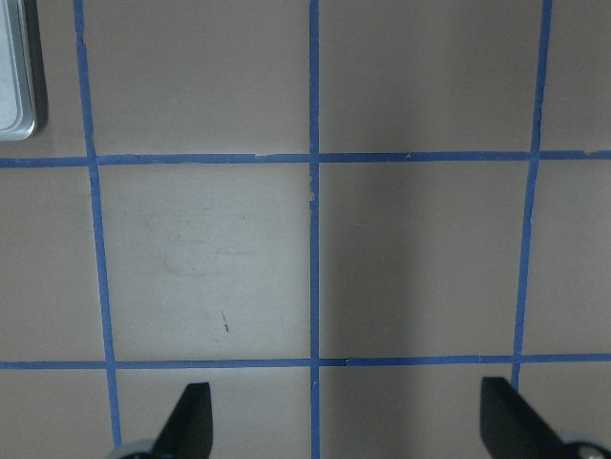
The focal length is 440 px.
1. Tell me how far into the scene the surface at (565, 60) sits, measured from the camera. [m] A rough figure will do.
The camera is 0.47 m from the surface at (565, 60).
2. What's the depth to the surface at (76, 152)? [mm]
It's roughly 482 mm from the lens.
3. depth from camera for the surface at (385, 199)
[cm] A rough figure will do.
About 50 cm from the camera.
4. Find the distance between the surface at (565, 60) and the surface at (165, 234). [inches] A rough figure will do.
Looks like 19 in.
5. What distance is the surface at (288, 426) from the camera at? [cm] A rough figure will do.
Estimated at 54 cm.
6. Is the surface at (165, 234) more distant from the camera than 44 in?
no
